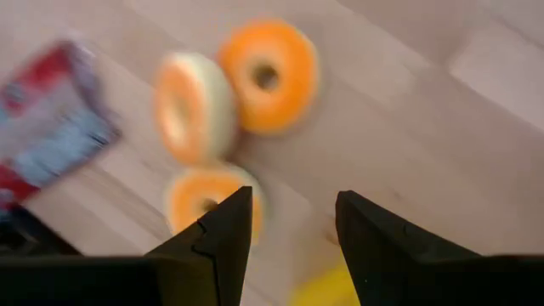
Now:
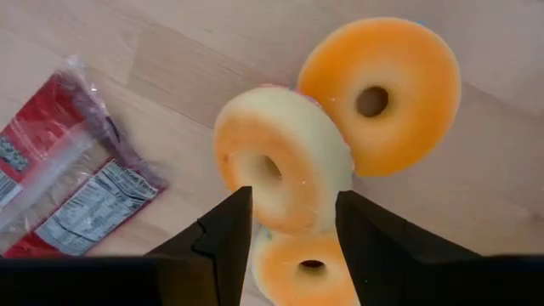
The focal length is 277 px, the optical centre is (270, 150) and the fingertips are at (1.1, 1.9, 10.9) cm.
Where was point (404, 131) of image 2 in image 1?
[279, 99]
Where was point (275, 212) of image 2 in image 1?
[183, 146]
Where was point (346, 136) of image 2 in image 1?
[242, 96]
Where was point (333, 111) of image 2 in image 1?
[235, 78]
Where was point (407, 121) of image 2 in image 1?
[282, 93]
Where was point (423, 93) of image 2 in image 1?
[293, 72]
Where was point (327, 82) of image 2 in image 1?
[234, 57]
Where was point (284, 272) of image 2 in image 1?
[188, 206]
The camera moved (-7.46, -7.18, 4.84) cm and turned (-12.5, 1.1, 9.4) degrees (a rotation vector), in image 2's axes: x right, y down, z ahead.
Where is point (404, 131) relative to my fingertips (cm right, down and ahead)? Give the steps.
In image 1: (279, 99)
Lens distortion: small
With the camera's turn undone = (279, 99) rotated by (12.5, -1.1, -9.4) degrees = (260, 33)
Parallax in x = 260 − 404 = -144 px
Pixels from centre = 260 − 270 = -10 px
Depth = (focal length × move right − pixels from centre × move ahead) ÷ parallax = (277 × (-7.46) − (-10) × 4.84) ÷ (-144) = (-2066.42 − (-48.4)) ÷ (-144) = -2018.02 ÷ (-144) = 14.0 cm
Right of the camera = (x − centre x) × depth ÷ focal length = (404 − 270) × 14.0 ÷ 277 = 6.8 cm
Down from the camera = (y − centre y) × depth ÷ focal length = (131 − 150) × 14.0 ÷ 277 = -1.0 cm
Offset = (right, down, depth) − fingertips = (6.8, -1.0, 14.0) − (1.1, 1.9, 10.9) = (5.7, -2.9, 3.1) cm
Between the fingers? no
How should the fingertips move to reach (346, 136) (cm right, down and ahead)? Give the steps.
In image 1: (242, 96)
Lens distortion: small
With the camera's turn undone = (242, 96) rotated by (12.5, -1.1, -9.4) degrees = (220, 36)
Parallax in x = 220 − 346 = -126 px
Pixels from centre = 220 − 270 = -50 px
Depth = (focal length × move right − pixels from centre × move ahead) ÷ parallax = (277 × (-7.46) − (-50) × 4.84) ÷ (-126) = (-2066.42 − (-242)) ÷ (-126) = -1824.42 ÷ (-126) = 14.5 cm
Right of the camera = (x − centre x) × depth ÷ focal length = (346 − 270) × 14.5 ÷ 277 = 4.0 cm
Down from the camera = (y − centre y) × depth ÷ focal length = (136 − 150) × 14.5 ÷ 277 = -0.7 cm
Offset = (right, down, depth) − fingertips = (4.0, -0.7, 14.5) − (1.1, 1.9, 10.9) = (2.9, -2.6, 3.6) cm
Between the fingers? no
